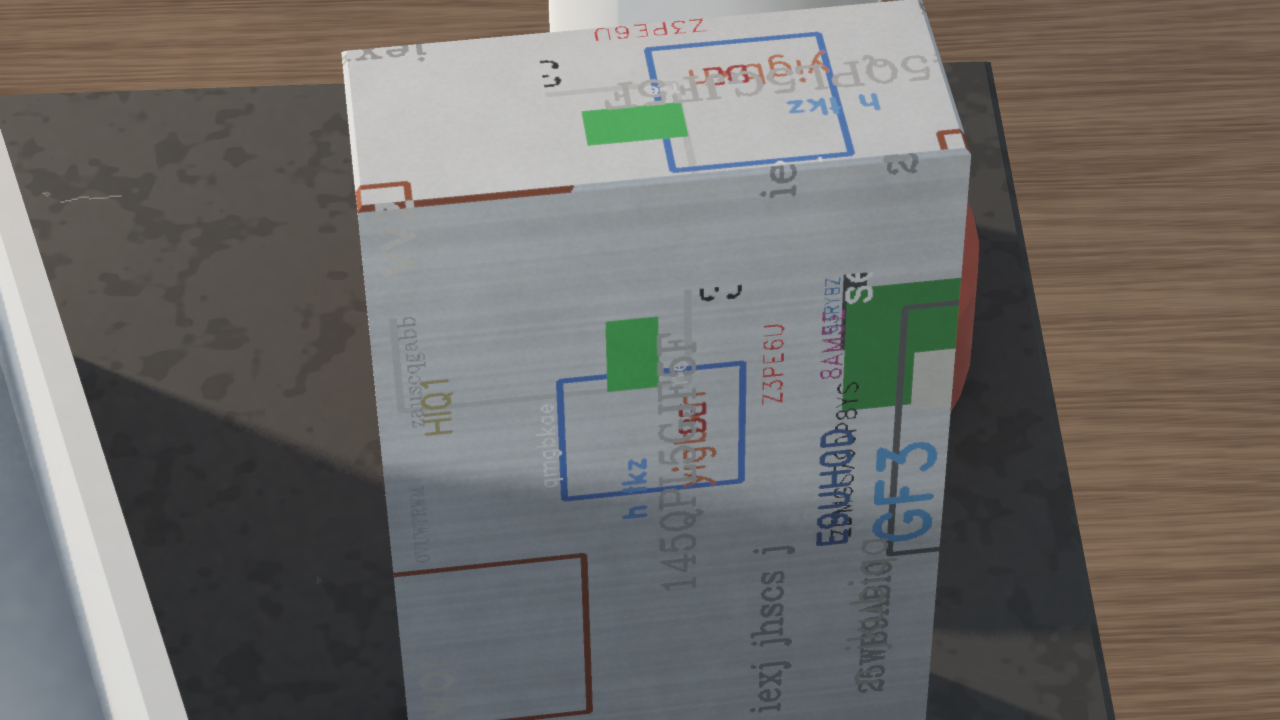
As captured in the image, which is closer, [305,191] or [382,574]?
[382,574]

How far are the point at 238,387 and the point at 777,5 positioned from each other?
0.166 meters

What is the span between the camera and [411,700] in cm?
56.2

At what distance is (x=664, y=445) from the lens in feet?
1.723

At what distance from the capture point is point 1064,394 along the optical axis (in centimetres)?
175.3

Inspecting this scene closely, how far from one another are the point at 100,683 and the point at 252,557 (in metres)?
0.062

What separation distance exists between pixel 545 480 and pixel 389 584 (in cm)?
12.7

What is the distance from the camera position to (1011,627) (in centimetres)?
63.6

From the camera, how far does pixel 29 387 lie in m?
0.582

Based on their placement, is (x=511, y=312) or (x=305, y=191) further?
(x=305, y=191)

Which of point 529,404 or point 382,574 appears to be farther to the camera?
point 382,574

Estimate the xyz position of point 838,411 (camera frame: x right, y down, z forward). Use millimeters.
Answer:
(33, 9, 525)

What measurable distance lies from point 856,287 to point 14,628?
0.712 ft

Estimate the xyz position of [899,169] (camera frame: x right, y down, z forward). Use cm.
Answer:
(4.0, -3.0, 48.9)

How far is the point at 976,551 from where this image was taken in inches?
25.64

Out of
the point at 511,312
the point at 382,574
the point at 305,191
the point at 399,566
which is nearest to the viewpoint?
the point at 511,312

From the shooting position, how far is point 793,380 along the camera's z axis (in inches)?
20.41

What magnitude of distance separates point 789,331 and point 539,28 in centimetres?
149.9

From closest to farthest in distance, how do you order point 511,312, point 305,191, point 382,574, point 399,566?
point 511,312, point 399,566, point 382,574, point 305,191

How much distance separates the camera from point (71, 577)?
0.607 metres

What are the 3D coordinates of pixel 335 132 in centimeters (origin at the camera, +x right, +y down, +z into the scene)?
(-7.3, -5.4, 75.0)

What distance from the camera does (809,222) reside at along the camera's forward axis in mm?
495

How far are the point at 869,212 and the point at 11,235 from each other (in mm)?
153
